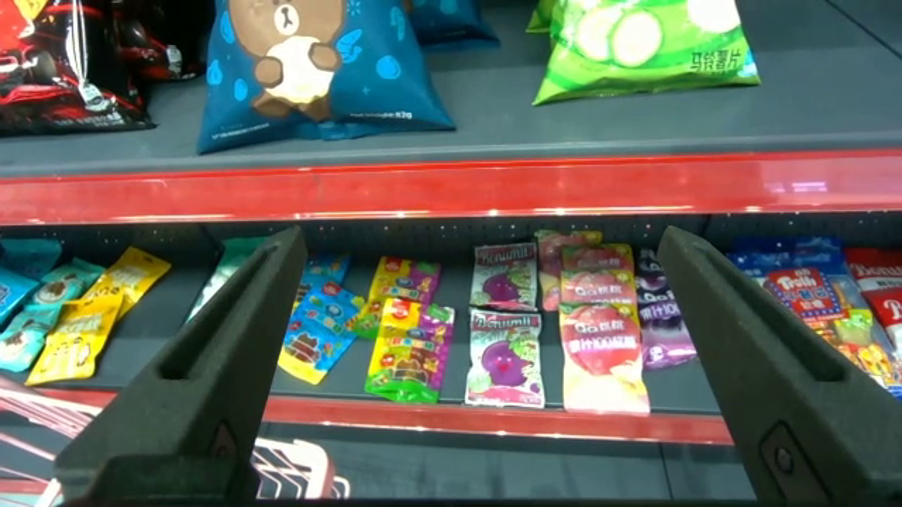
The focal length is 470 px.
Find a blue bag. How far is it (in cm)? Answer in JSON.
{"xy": [317, 75], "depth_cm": 32.7}
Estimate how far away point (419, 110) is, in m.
0.343
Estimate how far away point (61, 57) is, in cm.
41.5
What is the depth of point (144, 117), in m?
0.436
